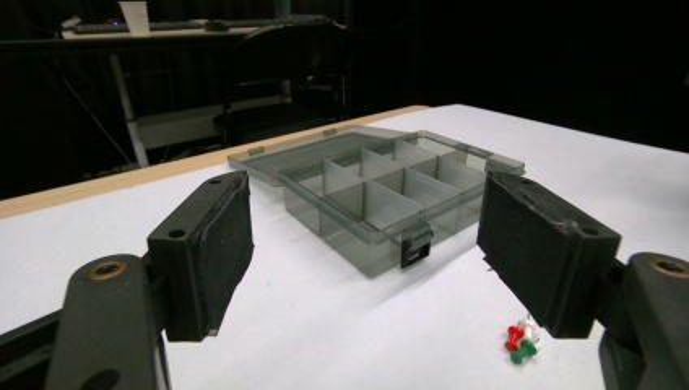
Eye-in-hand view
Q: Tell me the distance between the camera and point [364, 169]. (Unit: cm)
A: 37.6 cm.
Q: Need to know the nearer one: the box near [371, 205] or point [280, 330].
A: Point [280, 330].
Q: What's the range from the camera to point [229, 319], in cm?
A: 22.0 cm.
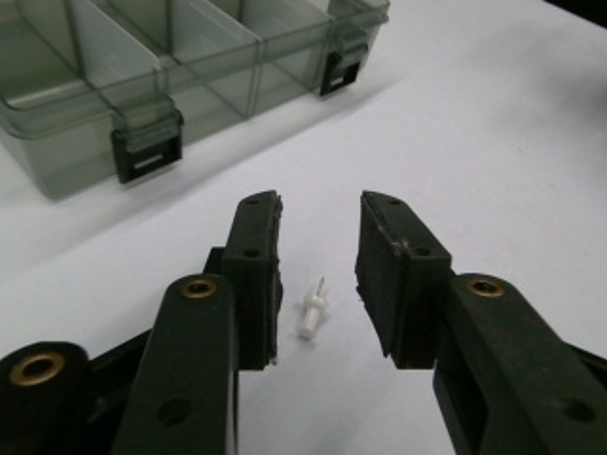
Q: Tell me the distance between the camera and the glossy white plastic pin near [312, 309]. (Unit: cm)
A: 14.3 cm.
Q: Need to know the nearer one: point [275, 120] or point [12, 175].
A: Point [12, 175].
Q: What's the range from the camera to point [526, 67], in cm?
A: 31.7 cm.
